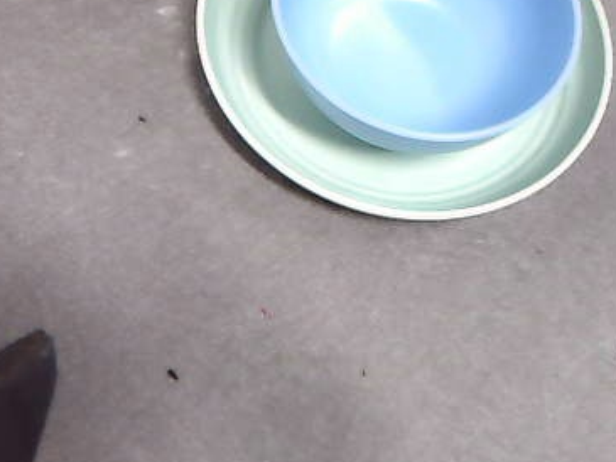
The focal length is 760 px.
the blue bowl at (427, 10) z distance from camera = 16 in.
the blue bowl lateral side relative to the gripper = Right.
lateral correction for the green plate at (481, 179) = Right.
